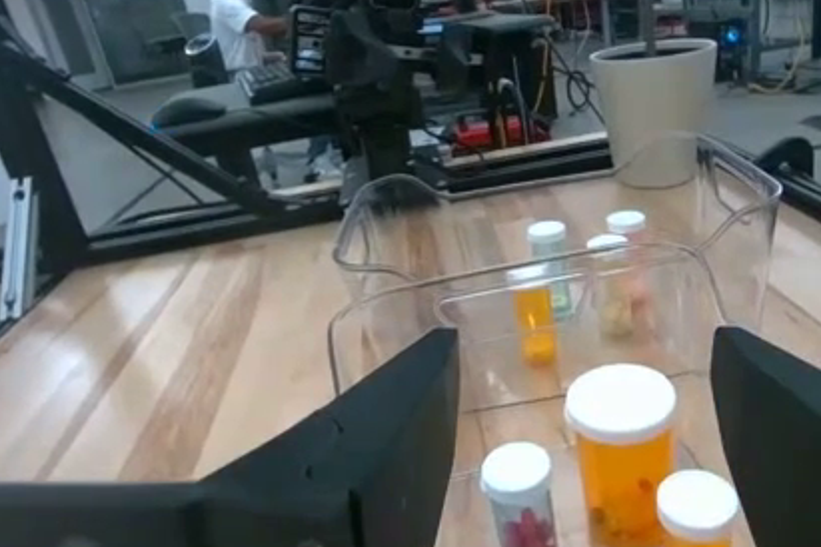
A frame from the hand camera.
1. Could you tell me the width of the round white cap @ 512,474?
2.7 centimetres
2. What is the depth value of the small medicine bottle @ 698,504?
21.8 centimetres
